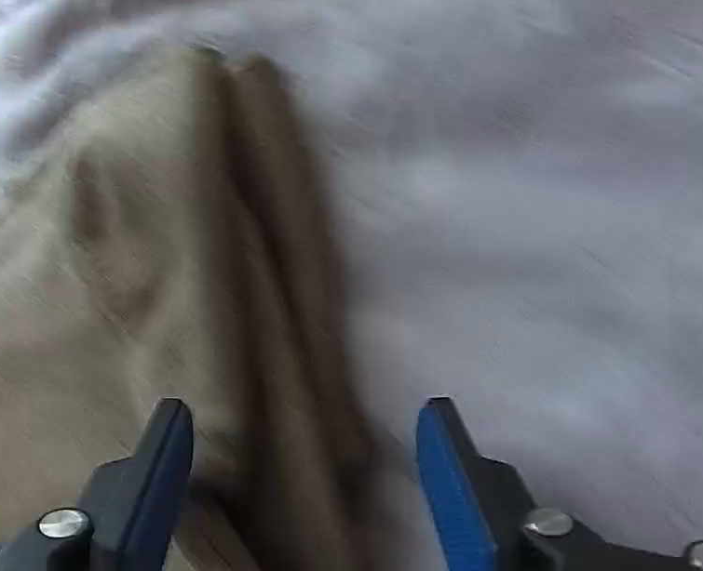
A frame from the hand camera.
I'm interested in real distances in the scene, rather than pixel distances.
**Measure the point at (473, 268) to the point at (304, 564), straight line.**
8.3 cm

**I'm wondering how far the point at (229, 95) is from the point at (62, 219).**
7.7 cm

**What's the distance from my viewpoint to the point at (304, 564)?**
12.6 cm

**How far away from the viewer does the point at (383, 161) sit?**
15.7 cm

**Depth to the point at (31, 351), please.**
19.1 cm

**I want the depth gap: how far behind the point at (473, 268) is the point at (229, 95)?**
2.4 cm

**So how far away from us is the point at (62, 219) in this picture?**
18.5 cm

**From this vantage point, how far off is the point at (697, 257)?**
10.3 cm

